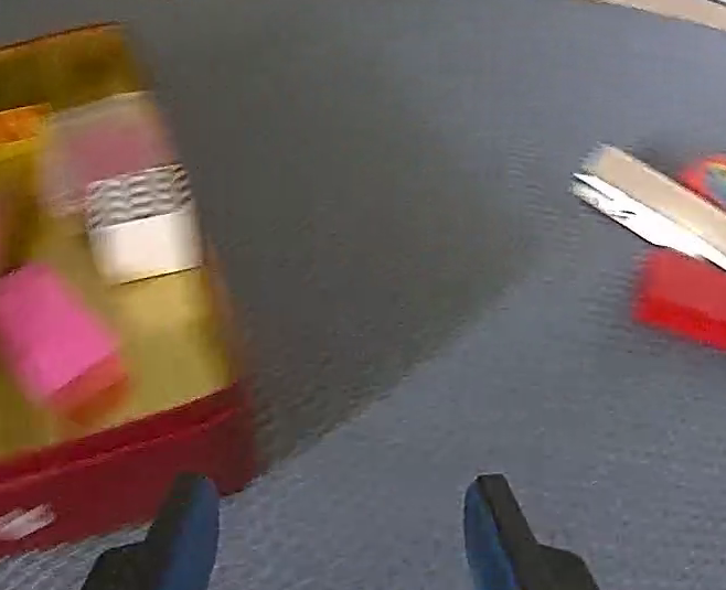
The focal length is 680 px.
- How far is pixel column 534, row 560 from where the picture was taken in centimetres?
= 8.8
- Judging by depth only, is pixel column 695, row 51 nearer to the viewer than pixel column 695, row 585? Return a boolean.
= false
- Estimate depth: pixel column 492, row 299. In centimetres, please.
= 25.2
- Which of the two, pixel column 30, row 92 or pixel column 419, row 587, is further from the camera?
= pixel column 30, row 92
- Give me the range from the camera to pixel column 555, row 10. In centimetres, please.
= 40.9
